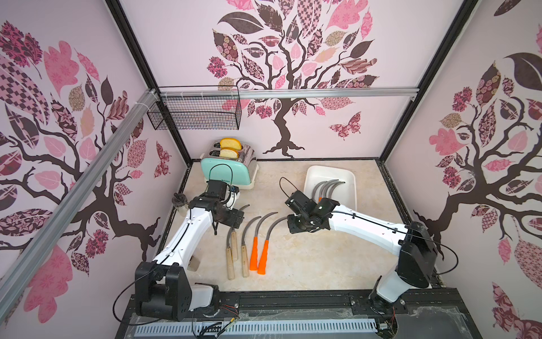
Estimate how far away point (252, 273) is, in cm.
83.3
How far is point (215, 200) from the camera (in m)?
0.604
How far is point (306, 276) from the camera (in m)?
0.824
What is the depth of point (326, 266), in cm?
84.7
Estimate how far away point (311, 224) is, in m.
0.581
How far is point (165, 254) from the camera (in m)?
0.444
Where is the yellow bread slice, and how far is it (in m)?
(227, 141), 1.017 m
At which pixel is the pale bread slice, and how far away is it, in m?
(228, 152), 0.998 m
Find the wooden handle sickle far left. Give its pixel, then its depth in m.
(231, 267), 0.836 m
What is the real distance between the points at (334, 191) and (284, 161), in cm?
34.4
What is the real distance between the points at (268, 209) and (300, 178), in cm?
26.6
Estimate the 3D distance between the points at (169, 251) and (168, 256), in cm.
1.1
